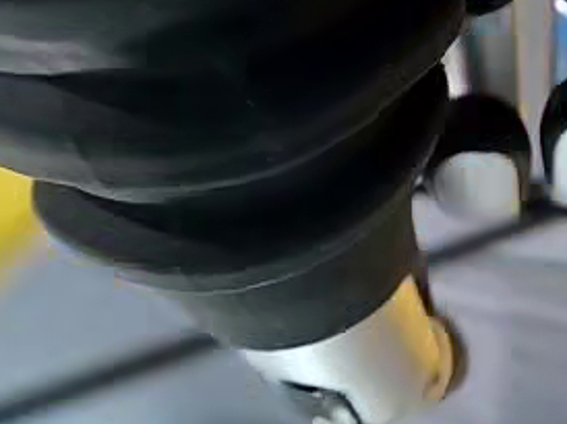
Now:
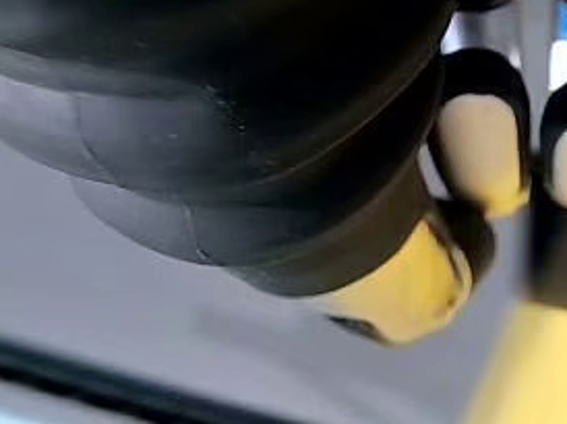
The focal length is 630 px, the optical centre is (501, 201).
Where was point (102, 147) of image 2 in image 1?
on the gripper
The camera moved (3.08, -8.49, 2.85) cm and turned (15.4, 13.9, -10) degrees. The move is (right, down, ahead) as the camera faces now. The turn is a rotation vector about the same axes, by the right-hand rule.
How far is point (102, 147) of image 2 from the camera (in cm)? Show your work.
In image 1: it moves with the camera, so can't triangulate
Depth ≈ 5.5 cm
